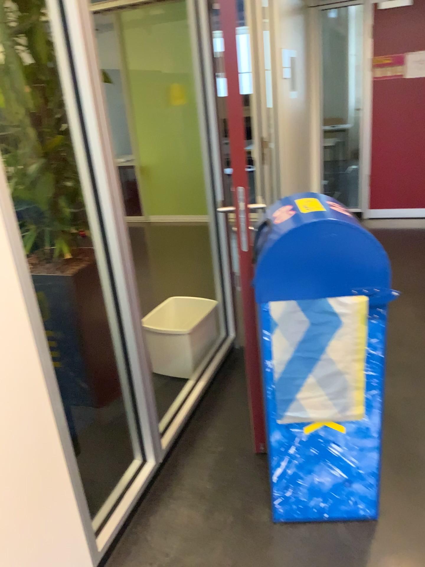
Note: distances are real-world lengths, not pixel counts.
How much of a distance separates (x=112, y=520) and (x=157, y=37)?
199 cm

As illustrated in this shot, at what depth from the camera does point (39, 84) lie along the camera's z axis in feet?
6.05

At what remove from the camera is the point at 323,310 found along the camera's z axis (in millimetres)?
1354

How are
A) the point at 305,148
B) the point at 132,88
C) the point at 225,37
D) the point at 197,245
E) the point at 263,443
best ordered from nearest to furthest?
the point at 263,443, the point at 132,88, the point at 225,37, the point at 197,245, the point at 305,148

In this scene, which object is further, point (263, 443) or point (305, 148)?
point (305, 148)

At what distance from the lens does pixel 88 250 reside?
2260mm

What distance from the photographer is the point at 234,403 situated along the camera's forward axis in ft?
7.63

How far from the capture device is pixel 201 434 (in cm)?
213

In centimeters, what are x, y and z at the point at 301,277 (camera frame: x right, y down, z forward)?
(25, 0, 132)

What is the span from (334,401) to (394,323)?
1.68 m

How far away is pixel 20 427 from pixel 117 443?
3.54 ft

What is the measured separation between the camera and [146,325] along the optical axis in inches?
97.3

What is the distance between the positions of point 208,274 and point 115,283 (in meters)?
1.12

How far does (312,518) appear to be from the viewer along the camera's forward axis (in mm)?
1650

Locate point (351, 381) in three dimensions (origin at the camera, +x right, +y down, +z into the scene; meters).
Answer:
(0.42, 0.31, 1.42)

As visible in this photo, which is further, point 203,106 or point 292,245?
point 203,106

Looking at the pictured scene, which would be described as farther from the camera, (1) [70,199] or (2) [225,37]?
(2) [225,37]

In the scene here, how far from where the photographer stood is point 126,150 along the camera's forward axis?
2143 mm

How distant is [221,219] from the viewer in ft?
8.33

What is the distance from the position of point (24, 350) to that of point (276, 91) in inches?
114

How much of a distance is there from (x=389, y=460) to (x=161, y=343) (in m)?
1.22

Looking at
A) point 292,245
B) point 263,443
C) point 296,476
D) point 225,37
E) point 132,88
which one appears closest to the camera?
point 292,245

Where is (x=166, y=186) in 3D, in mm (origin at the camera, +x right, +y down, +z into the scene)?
(-225, -451, 2330)
